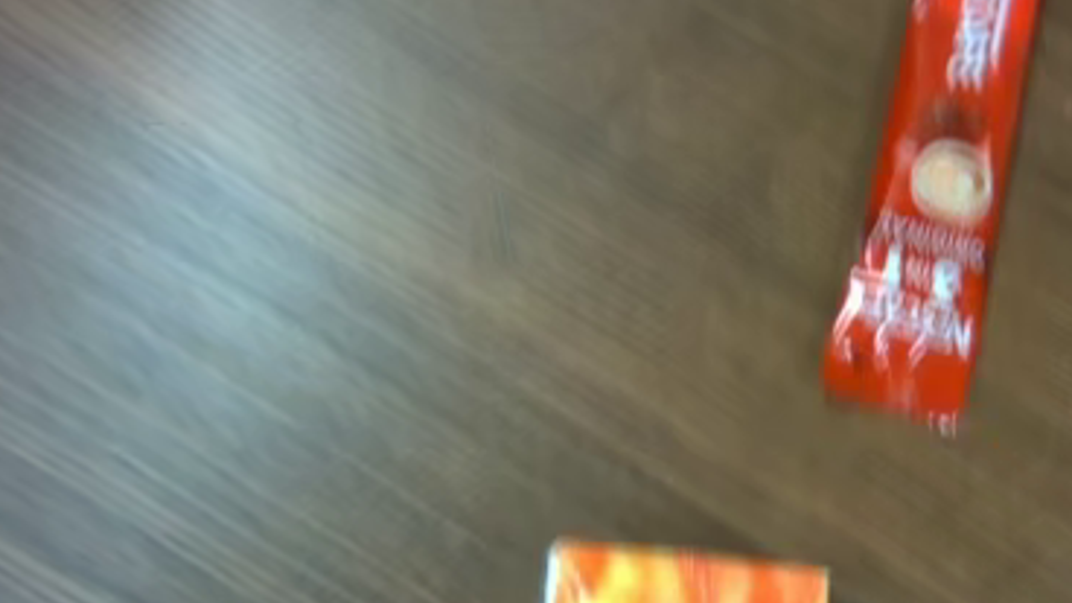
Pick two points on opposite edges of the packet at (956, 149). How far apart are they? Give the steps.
Actual span ~ 2.8 cm
Edges: (886, 132), (1008, 162)
Span in pixels = sqrt((1008 - 886)**2 + (162 - 132)**2) = 126 px
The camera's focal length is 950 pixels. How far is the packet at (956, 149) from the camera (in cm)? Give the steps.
Depth = focal length * actual span / span in pixels = 950 * 2.8 / 126 = 21.1 cm
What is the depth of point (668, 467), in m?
0.20
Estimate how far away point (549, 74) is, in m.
0.22
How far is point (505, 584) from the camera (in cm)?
19.4
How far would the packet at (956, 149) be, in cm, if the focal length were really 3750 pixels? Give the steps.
Depth = focal length * actual span / span in pixels = 3750 * 2.8 / 126 = 83.3 cm
